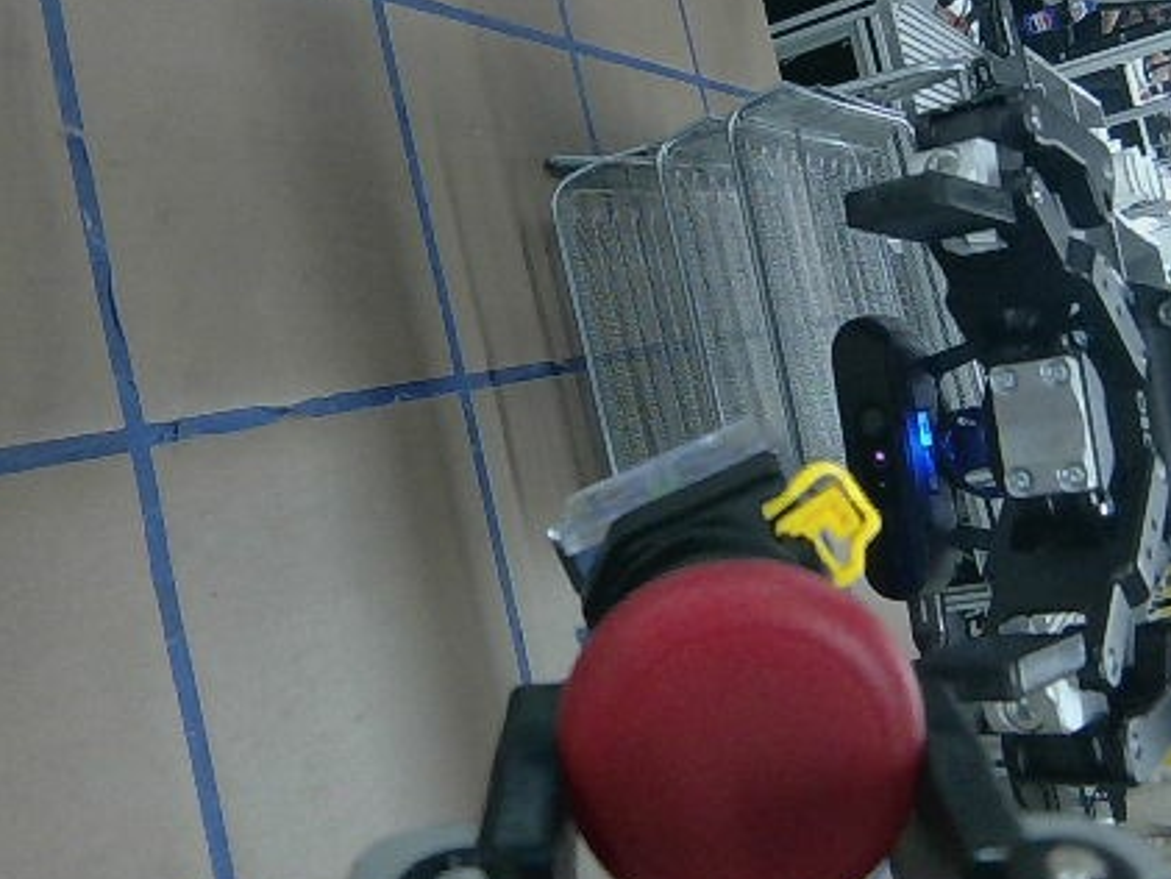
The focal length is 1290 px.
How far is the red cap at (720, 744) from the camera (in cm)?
13.2
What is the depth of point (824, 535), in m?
0.173
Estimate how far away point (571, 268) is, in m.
0.865
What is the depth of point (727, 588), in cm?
13.3
